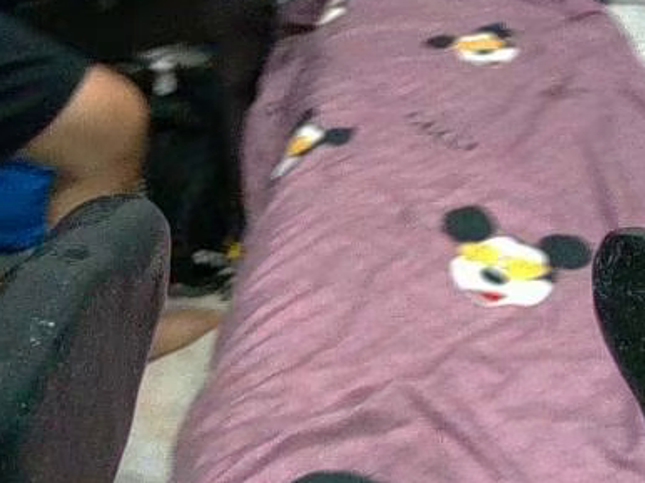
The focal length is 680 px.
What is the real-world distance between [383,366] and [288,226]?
209 mm

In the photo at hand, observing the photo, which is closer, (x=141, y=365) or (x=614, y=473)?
(x=141, y=365)

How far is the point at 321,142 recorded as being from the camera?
79.2cm

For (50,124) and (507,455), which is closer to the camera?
(507,455)

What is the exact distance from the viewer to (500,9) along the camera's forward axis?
105.6 cm

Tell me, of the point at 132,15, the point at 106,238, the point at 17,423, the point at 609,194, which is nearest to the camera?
the point at 17,423

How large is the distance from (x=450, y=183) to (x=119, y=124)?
1.286 feet

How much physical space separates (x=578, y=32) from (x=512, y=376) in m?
0.69

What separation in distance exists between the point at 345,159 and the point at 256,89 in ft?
1.55

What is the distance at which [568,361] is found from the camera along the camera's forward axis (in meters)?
0.52

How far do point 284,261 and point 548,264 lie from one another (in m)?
0.24

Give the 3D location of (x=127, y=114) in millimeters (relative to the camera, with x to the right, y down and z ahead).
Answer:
(-232, -152, 808)

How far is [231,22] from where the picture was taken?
1022 millimetres

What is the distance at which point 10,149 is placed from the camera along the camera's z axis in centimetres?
76.8

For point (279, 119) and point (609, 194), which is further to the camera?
point (279, 119)

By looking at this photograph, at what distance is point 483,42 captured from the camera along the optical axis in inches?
38.14

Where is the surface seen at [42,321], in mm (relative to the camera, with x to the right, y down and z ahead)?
(-27, 8, 66)

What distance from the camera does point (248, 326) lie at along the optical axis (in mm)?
584

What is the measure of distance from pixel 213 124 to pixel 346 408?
0.69 m

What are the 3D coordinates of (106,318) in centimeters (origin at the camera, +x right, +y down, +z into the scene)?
(-2.4, 0.8, 7.5)

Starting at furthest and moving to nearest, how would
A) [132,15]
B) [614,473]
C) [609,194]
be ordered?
[132,15]
[609,194]
[614,473]

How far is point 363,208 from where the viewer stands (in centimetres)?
68.6

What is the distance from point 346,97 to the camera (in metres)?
0.86
